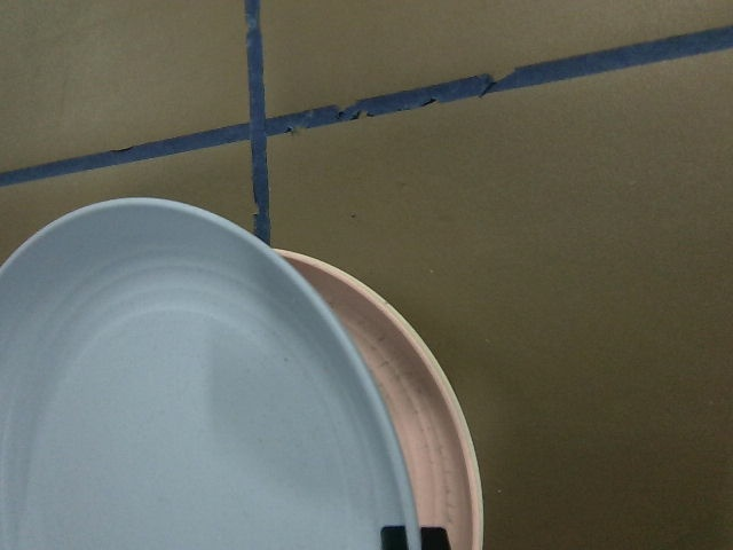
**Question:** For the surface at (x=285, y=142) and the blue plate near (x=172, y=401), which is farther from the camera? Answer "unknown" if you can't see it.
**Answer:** The surface at (x=285, y=142)

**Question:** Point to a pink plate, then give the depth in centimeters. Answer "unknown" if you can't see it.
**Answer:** (x=430, y=423), 23.9 cm

